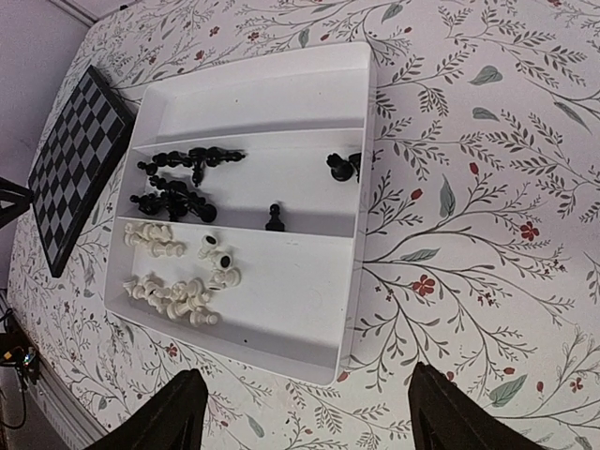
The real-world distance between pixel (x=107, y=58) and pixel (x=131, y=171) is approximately 340 millimetres.
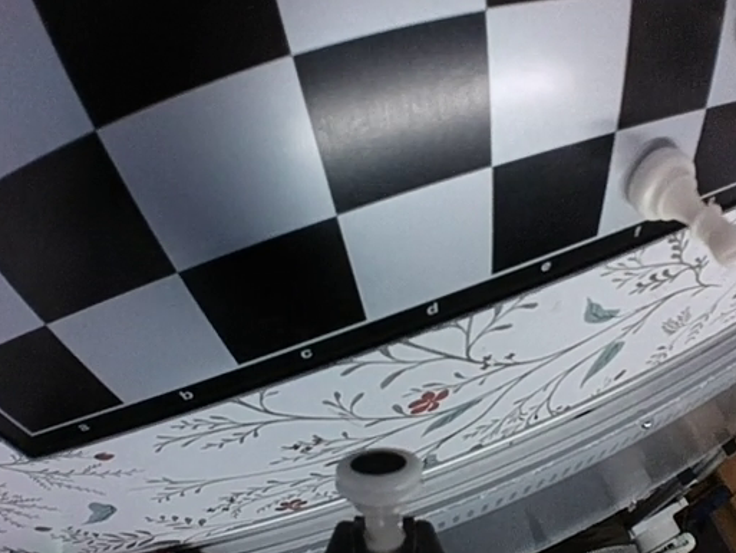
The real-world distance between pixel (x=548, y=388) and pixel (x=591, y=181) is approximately 135 millimetres.
